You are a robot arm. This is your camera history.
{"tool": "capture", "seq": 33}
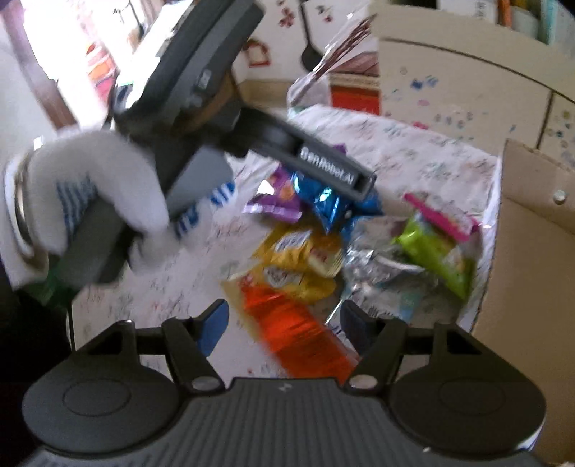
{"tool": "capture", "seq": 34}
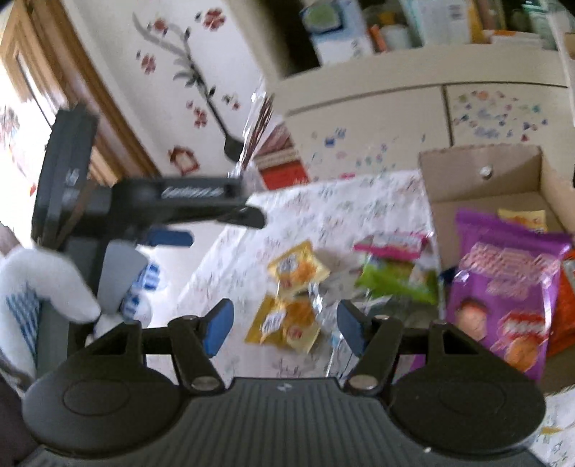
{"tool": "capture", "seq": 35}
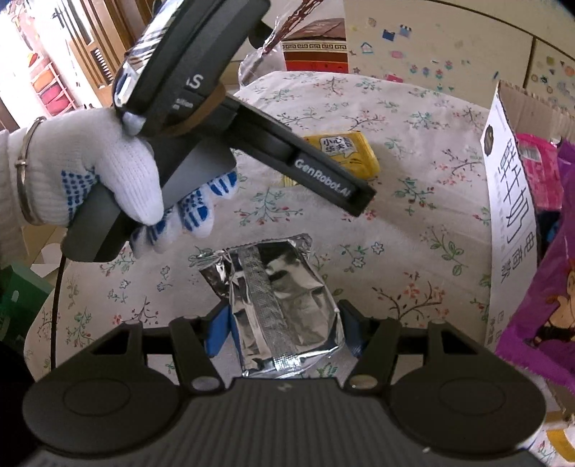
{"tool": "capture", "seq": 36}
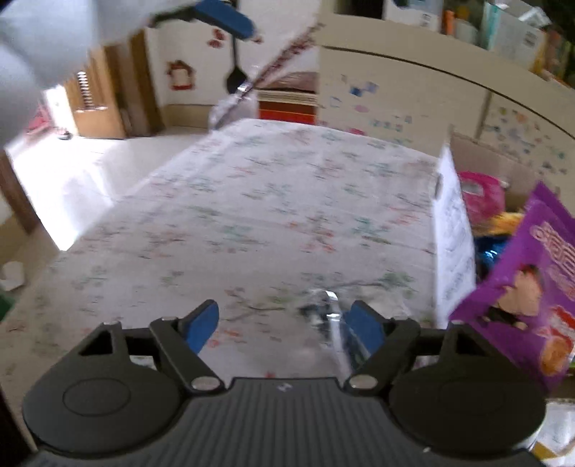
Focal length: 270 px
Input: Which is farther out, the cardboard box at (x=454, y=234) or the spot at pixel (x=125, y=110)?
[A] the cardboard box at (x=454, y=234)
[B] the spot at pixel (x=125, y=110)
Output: [B] the spot at pixel (x=125, y=110)
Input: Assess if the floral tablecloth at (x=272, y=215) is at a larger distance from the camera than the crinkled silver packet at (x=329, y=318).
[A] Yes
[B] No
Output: [A] Yes
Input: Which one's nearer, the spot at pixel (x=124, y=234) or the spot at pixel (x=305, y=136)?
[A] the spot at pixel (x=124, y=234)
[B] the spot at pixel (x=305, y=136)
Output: [A] the spot at pixel (x=124, y=234)
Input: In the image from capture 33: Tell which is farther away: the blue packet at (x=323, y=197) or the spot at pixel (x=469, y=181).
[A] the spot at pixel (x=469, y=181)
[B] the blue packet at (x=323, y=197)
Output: [A] the spot at pixel (x=469, y=181)
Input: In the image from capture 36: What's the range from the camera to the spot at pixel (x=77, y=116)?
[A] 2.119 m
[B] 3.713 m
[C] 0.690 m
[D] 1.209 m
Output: [D] 1.209 m
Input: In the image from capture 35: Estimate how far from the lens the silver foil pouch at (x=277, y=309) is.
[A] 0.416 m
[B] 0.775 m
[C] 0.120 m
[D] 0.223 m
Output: [C] 0.120 m
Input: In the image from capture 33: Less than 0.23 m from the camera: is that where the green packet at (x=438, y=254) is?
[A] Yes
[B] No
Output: [A] Yes
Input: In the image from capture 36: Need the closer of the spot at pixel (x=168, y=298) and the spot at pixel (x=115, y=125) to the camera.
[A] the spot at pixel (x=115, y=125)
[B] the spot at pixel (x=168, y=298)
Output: [B] the spot at pixel (x=168, y=298)
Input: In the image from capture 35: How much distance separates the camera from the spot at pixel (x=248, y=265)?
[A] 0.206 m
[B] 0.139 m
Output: [B] 0.139 m
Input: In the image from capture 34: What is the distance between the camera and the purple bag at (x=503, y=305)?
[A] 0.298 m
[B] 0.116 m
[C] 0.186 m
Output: [B] 0.116 m
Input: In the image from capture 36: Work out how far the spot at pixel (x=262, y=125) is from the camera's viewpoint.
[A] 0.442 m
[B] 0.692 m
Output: [A] 0.442 m
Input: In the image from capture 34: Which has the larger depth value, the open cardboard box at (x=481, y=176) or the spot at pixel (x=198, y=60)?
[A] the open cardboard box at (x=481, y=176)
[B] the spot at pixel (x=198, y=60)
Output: [B] the spot at pixel (x=198, y=60)
